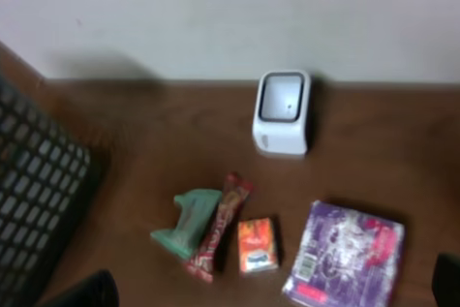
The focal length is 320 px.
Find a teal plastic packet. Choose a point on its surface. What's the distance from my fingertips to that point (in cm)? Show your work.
Where the fingertips would meet: pixel (264, 288), depth: about 9.5 cm
Teal plastic packet: pixel (181, 238), depth: about 47.8 cm
Ahead = object depth - fingertip depth = 47.8 - 9.5 = 38.3 cm
Right of the fingertips: about -12.7 cm
Down from the fingertips: about 6.5 cm
Total distance = sqrt(ahead^2 + right^2 + down^2) = sqrt(38.3^2 + (-12.7)^2 + 6.5^2) = 40.9 cm
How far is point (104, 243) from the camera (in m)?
0.573
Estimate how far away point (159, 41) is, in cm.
61.9
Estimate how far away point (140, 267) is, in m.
0.527
